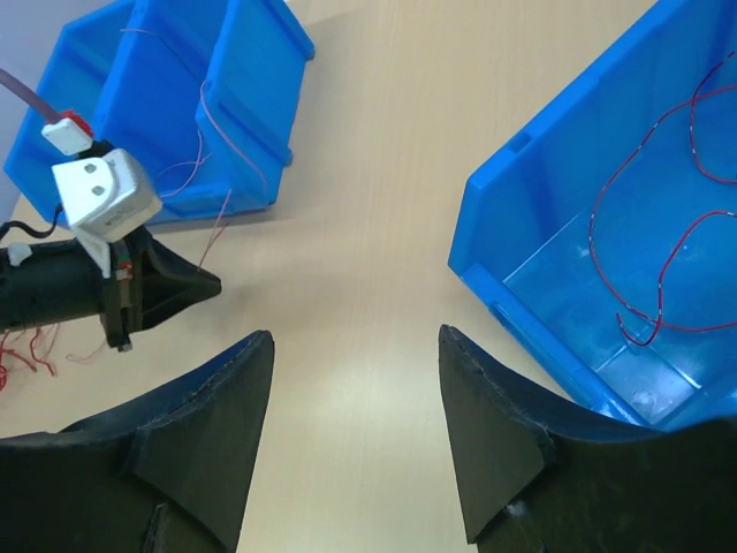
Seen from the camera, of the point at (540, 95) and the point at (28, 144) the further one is the point at (28, 144).
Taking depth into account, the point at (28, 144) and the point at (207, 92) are 12 in apart.
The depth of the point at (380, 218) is 15 in.
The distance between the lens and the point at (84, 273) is 12 in.
